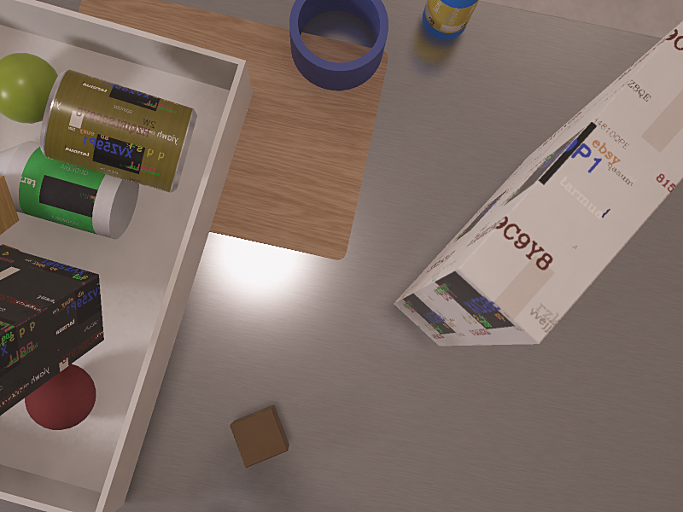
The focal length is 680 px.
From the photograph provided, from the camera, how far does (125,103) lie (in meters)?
0.536

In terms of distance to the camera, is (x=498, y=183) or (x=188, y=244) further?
(x=498, y=183)

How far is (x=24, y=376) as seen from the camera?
1.556 ft

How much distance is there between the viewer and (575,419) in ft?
2.090

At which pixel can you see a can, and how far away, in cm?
(116, 130), 52.9 cm

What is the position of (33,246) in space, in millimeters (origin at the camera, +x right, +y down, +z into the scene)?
(-285, -9, 629)

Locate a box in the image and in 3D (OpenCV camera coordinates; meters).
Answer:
[560, 213], at (0.120, -0.023, 0.370)

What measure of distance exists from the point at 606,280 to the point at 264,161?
35.0 cm

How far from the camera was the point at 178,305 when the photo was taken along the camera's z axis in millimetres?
599

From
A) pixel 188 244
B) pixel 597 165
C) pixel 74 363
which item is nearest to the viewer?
pixel 597 165

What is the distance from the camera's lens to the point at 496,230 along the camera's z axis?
14.47 inches

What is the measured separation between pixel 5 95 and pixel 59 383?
0.833 ft

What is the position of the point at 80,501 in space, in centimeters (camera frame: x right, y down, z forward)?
(-21.6, 20.4, 56.3)

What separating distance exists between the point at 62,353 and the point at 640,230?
1.755 feet

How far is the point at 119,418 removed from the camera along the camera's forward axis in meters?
0.612

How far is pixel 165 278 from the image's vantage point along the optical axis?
631mm

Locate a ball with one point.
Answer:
[62,399]

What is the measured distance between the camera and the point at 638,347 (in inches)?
25.56

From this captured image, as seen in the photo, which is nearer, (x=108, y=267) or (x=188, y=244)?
(x=188, y=244)
